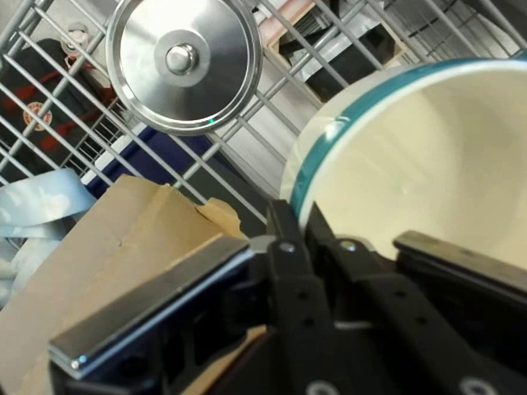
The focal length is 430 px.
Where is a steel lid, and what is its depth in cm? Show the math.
Position in the image: (185, 58)
Edge pixels: (106, 54), (260, 54)
Apparent size = 260 - 106 = 154 px
True size ≈ 9.8 cm
Depth = focal length * true size / apparent size = 430 * 9.8 / 154 = 27.4 cm
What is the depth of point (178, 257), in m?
0.269
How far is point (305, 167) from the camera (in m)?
0.166
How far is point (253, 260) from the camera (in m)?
0.126
